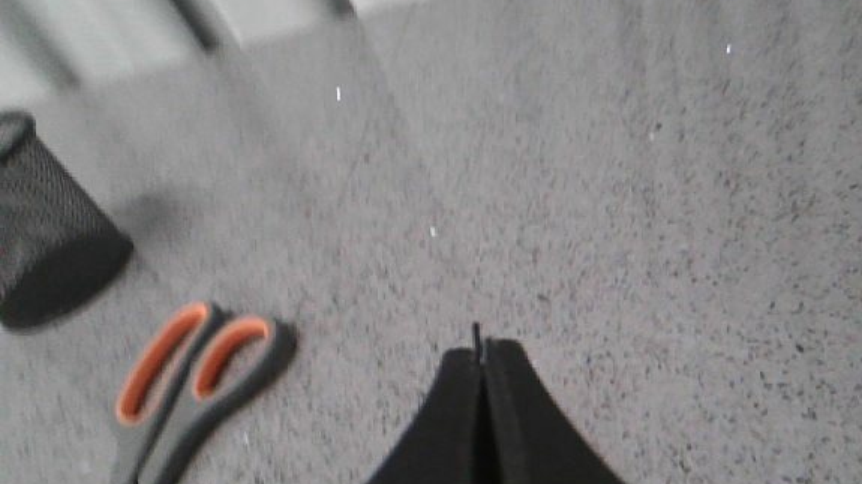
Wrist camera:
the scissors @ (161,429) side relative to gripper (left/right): left
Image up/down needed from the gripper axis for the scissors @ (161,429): down
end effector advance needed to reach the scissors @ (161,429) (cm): 16
